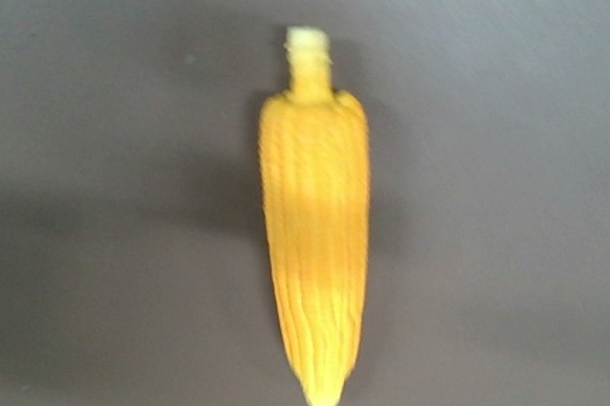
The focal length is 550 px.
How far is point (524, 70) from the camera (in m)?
0.256
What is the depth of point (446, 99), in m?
0.264
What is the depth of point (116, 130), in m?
0.284
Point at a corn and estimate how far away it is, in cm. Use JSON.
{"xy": [314, 133], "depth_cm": 23.8}
